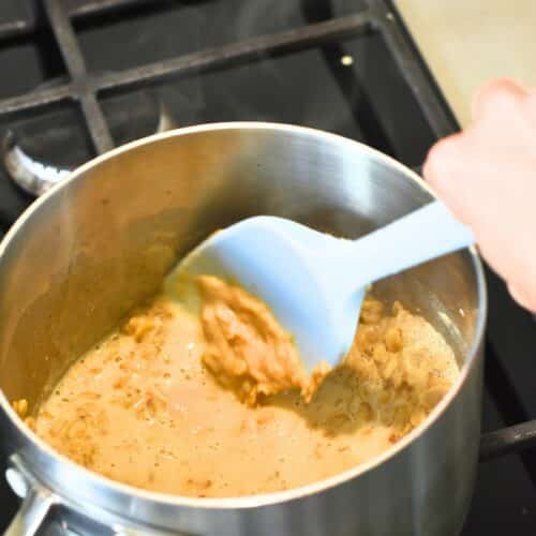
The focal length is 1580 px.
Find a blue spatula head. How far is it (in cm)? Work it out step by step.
Position in the image: (318, 270)
Edge pixels: (183, 287), (473, 240)
Apparent size = sqrt((473 - 183)^2 + (287 - 240)^2) = 294 px
Physical size: about 10.9 cm
Depth = focal length * physical size / apparent size = 1580 * 10.9 / 294 = 58.6 cm
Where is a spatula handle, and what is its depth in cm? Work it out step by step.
Position in the image: (411, 241)
Edge pixels: (356, 262), (461, 223)
Apparent size = sqrt((461 - 356)^2 + (262 - 223)^2) = 112 px
Physical size: about 3.9 cm
Depth = focal length * physical size / apparent size = 1580 * 3.9 / 112 = 55.0 cm
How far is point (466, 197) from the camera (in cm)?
47.3
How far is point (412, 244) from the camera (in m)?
0.543
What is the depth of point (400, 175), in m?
0.579
